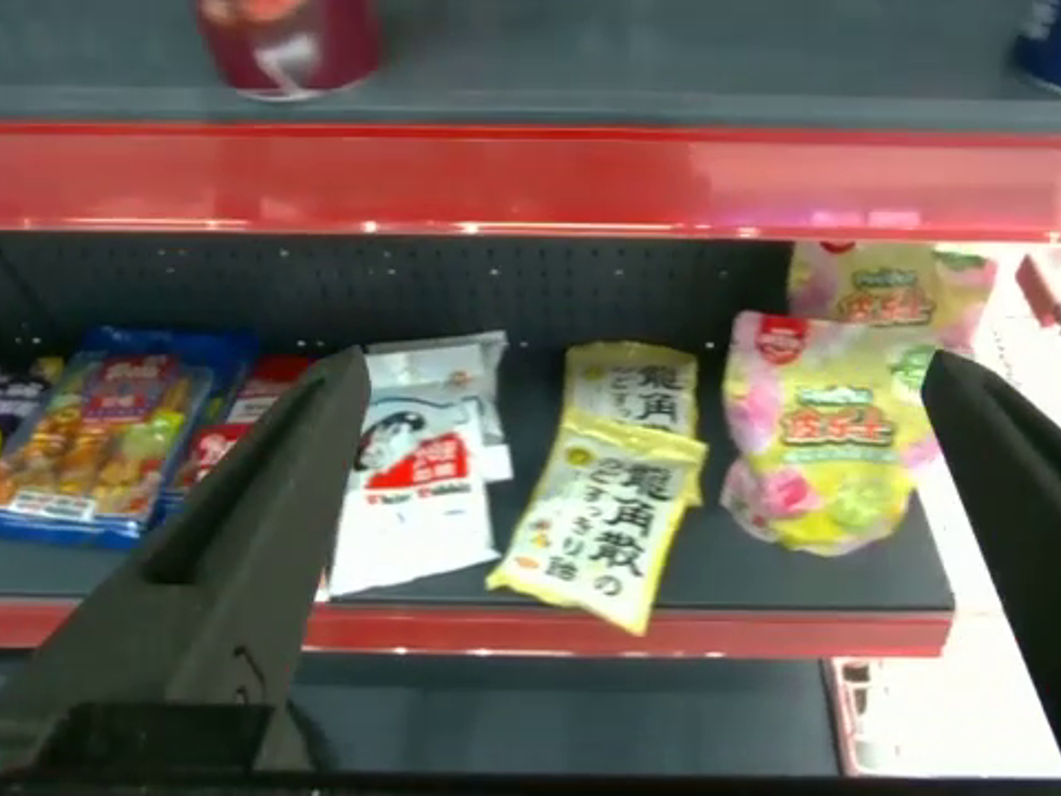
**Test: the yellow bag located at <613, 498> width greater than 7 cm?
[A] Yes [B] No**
A

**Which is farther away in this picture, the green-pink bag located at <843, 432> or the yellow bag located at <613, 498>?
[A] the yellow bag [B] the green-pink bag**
A

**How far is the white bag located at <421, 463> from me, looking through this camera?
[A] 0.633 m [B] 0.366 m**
A

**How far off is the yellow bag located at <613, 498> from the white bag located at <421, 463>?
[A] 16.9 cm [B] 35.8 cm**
A

